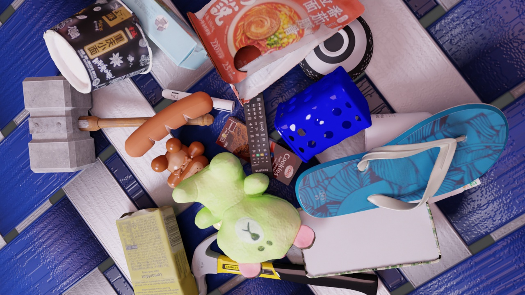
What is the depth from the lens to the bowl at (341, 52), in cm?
57.5
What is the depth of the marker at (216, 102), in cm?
65.4
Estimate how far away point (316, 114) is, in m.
0.52
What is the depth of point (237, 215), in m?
0.54
